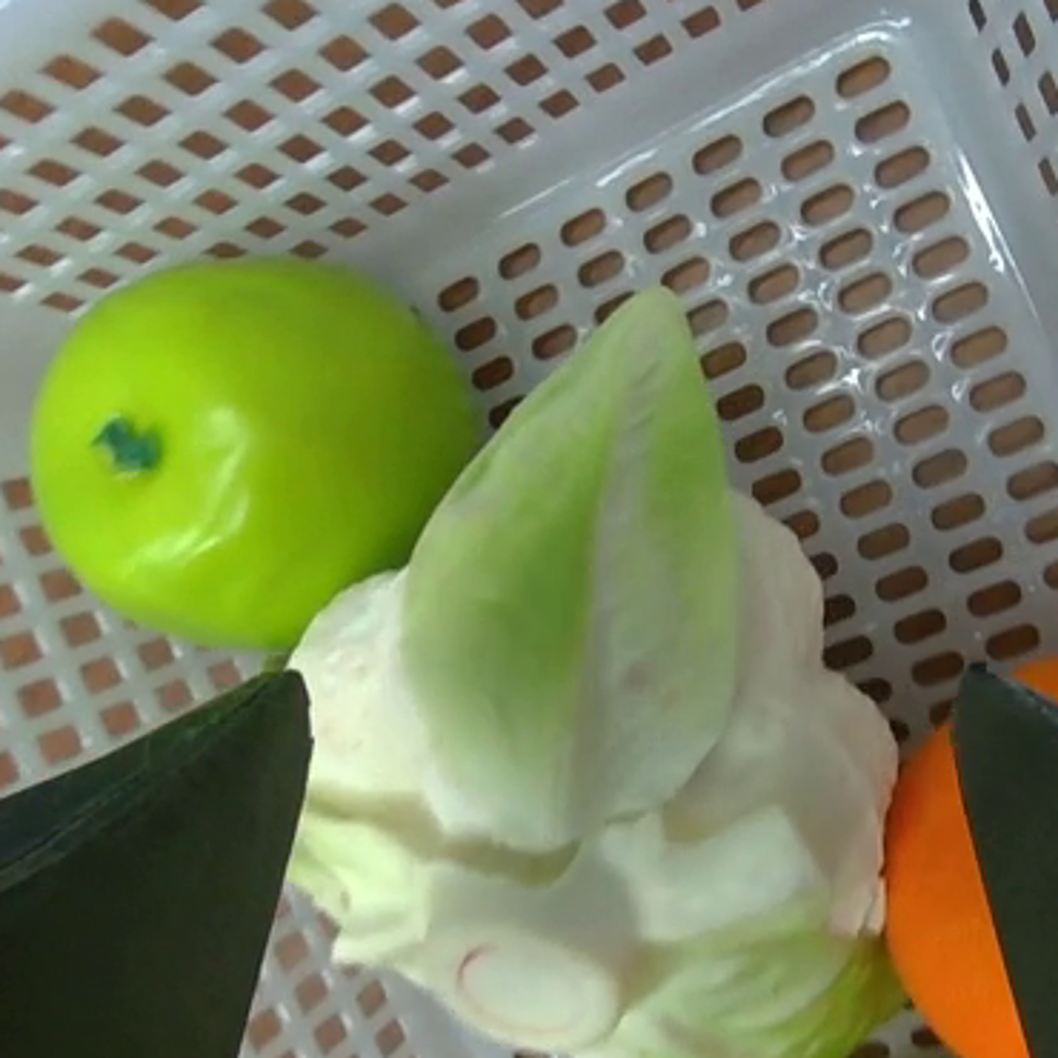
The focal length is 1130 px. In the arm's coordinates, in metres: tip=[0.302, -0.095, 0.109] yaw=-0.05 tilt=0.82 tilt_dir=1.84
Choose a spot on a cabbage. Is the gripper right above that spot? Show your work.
Cabbage: at (561, 513)
Going straight down, the gripper lands at: (650, 677)
Error right in the image ≈ -0.012 m
Error up in the image ≈ 0.023 m
Image right, in the arm's axes = (cos(yaw), sin(yaw)) = (cos(-0.05), sin(-0.05)) = (0.999, -0.050)
Image up, in the arm's axes = (-sin(yaw), cos(yaw)) = (0.050, 0.999)
Move = error right · image right + error up · image up = -0.012 · (0.999, -0.050) + 0.023 · (0.050, 0.999) = (-0.011, 0.024) m
New position = tip + move = (0.302, -0.095) + (-0.011, 0.024) = (0.291, -0.071) m
Length of the move = √((-0.011)² + 0.024²) = 0.026 m
Lined up (within 0.02 m)? 0.026 ≥ 0.02, so no
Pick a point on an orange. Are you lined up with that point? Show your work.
Orange: at (956, 925)
Going straight down, the gripper lands at: (650, 677)
Error right in the image ≈ 0.041 m
Error up in the image ≈ -0.043 m
Image right, in the arm's axes = (cos(yaw), sin(yaw)) = (cos(-0.05), sin(-0.05)) = (0.999, -0.050)
Image up, in the arm's axes = (-sin(yaw), cos(yaw)) = (0.050, 0.999)
Move = error right · image right + error up · image up = 0.041 · (0.999, -0.050) + (-0.043) · (0.050, 0.999) = (0.039, -0.045) m
New position = tip + move = (0.302, -0.095) + (0.039, -0.045) = (0.341, -0.140) m
Length of the move = √(0.039² + (-0.045)²) = 0.060 m
Lined up (within 0.02 m)? 0.060 ≥ 0.02, so no
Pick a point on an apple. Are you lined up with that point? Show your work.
Apple: at (247, 441)
Going straight down, the gripper lands at: (650, 677)
Error right in the image ≈ -0.073 m
Error up in the image ≈ 0.033 m
Image right, in the arm's axes = (cos(yaw), sin(yaw)) = (cos(-0.05), sin(-0.05)) = (0.999, -0.050)
Image up, in the arm's axes = (-sin(yaw), cos(yaw)) = (0.050, 0.999)
Move = error right · image right + error up · image up = -0.073 · (0.999, -0.050) + 0.033 · (0.050, 0.999) = (-0.071, 0.037) m
New position = tip + move = (0.302, -0.095) + (-0.071, 0.037) = (0.231, -0.058) m
Length of the move = √((-0.071)² + 0.037²) = 0.080 m
Lined up (within 0.02 m)? 0.080 ≥ 0.02, so no
